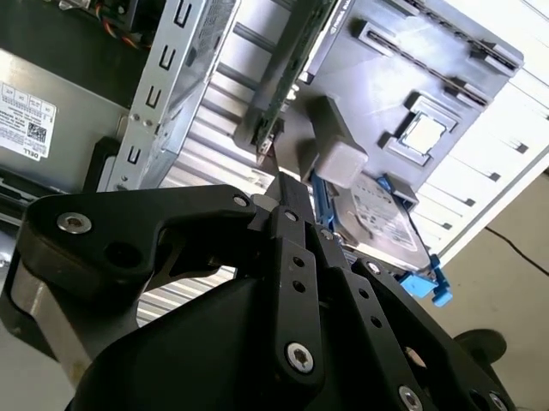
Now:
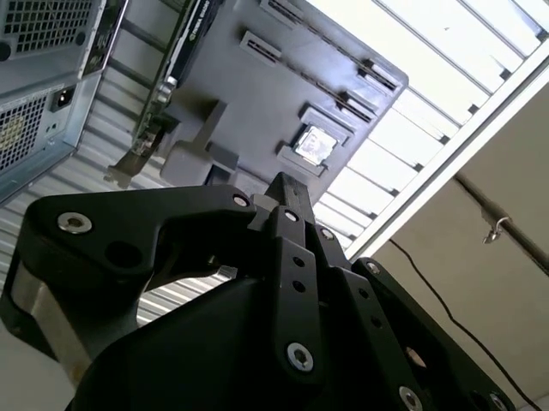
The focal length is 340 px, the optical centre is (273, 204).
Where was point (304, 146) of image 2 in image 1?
[412, 136]
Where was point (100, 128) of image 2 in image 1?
[201, 133]
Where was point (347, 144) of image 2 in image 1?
[455, 130]
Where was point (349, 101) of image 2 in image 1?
[466, 85]
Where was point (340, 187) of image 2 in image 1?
[440, 176]
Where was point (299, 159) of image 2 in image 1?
[405, 150]
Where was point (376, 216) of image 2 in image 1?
[474, 202]
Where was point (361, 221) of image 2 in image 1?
[458, 209]
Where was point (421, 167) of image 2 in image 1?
[525, 148]
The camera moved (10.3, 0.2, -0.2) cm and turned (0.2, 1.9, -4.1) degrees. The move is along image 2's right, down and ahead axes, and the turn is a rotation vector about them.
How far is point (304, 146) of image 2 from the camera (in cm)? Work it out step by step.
Match in image 1: (412, 136)
Lens distortion: small
With the camera's turn undone = (412, 136) rotated by (-0.2, -1.9, 4.1) degrees = (403, 148)
Parallax in x = 403 - 304 = 99 px
Pixels from centre = 403 - 273 = 130 px
Depth = (focal length * move right - pixels from centre * move ahead) / parallax = (340 * 10.3 - 130 * (-0.2)) / 99 = (3502 - (-26)) / 99 = 3528 / 99 = 35.6 cm
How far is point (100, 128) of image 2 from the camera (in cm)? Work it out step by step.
Match in image 1: (201, 133)
Lens distortion: small
With the camera's turn undone = (201, 133) rotated by (-0.2, -1.9, 4.1) degrees = (194, 128)
Parallax in x = 194 - 100 = 94 px
Pixels from centre = 194 - 273 = -79 px
Depth = (focal length * move right - pixels from centre * move ahead) / parallax = (340 * 10.3 - (-79) * (-0.2)) / 94 = (3502 - 15.8) / 94 = 3486.2 / 94 = 37.1 cm
